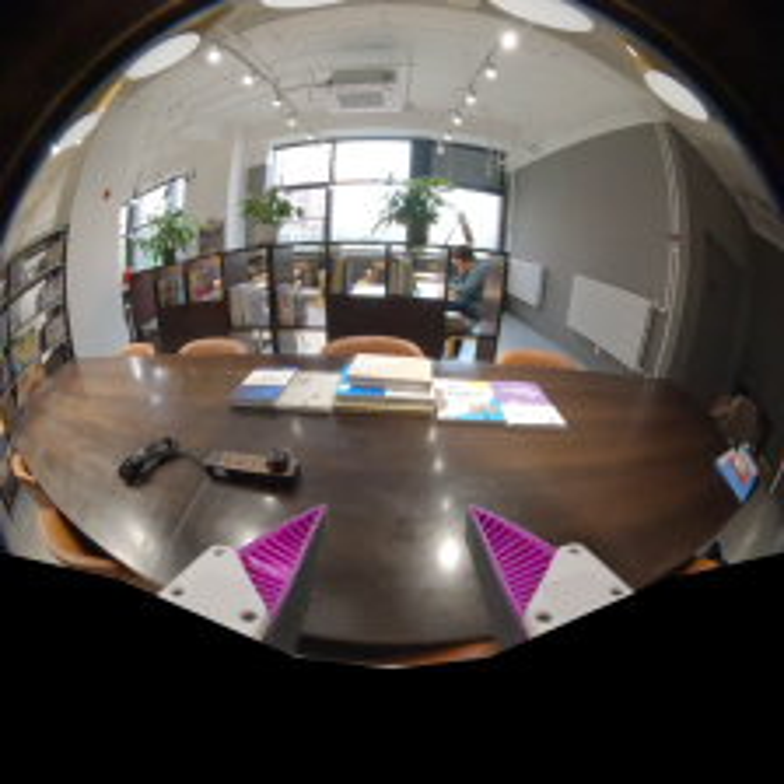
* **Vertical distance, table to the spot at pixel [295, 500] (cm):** 0.0
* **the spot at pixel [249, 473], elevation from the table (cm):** 3.0
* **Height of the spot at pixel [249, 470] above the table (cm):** 3.7
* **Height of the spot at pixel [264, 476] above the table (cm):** 2.9
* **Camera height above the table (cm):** 45.3
